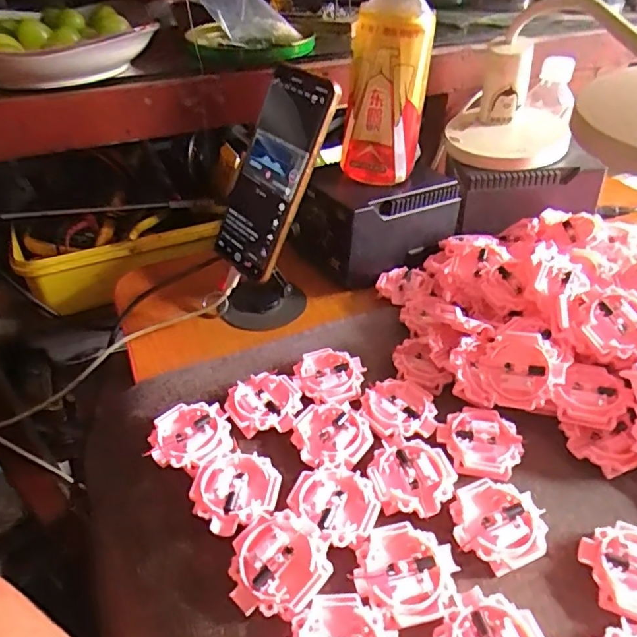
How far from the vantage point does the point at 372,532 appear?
0.30m

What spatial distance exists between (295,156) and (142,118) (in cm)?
17.3

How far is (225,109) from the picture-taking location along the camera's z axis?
1.660ft

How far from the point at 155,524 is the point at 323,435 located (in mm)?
119

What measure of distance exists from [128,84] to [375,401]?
351mm

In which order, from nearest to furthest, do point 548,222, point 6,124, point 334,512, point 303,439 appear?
point 334,512 < point 303,439 < point 6,124 < point 548,222

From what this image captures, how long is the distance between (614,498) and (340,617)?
0.20 metres

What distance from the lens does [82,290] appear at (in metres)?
0.57

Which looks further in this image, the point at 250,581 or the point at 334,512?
the point at 334,512

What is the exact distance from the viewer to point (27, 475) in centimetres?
67.1

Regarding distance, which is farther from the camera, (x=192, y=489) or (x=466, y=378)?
(x=466, y=378)

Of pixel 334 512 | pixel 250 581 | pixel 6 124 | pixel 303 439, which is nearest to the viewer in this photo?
pixel 250 581

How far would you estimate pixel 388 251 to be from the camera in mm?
507

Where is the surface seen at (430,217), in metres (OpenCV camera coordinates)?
(0.111, -0.100, 0.513)

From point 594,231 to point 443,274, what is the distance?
0.14 metres

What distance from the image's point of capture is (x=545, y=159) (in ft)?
1.77

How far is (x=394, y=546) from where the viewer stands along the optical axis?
296 mm

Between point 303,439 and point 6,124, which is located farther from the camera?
point 6,124

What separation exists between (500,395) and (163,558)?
0.24 metres

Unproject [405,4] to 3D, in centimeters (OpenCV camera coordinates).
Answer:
(7.3, -26.2, 43.4)

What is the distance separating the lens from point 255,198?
428 millimetres

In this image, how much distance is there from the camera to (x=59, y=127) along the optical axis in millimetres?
437

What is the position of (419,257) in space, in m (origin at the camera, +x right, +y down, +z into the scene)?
(0.104, -0.063, 0.532)
